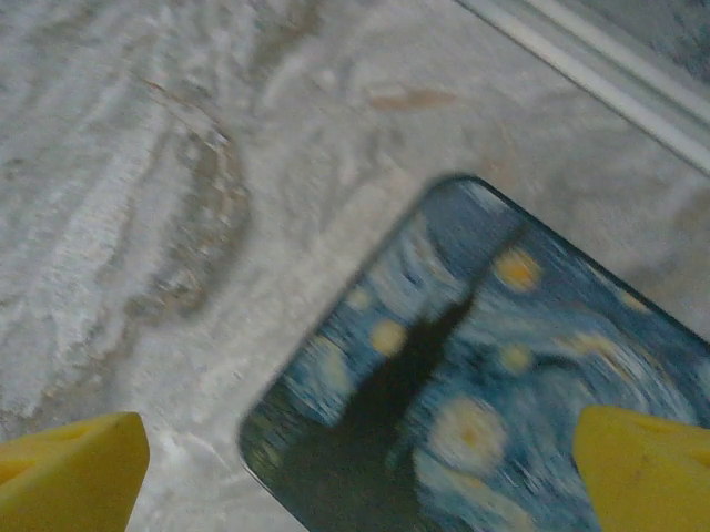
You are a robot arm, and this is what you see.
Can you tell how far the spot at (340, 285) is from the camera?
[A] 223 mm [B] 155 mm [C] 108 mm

A

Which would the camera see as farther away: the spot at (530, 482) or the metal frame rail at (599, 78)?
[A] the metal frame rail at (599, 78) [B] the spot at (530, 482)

A

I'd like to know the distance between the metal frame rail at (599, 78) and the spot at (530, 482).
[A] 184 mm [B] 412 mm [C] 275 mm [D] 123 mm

A

